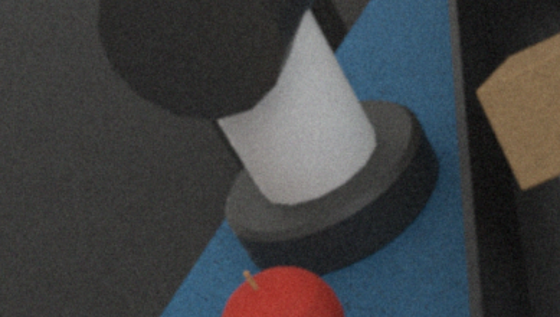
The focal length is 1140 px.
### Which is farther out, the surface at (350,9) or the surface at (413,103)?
surface at (350,9)

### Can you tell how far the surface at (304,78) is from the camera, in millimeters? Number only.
596

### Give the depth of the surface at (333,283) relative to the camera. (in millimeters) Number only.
615

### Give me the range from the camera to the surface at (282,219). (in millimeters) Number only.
622

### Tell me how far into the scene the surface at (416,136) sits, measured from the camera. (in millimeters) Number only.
630

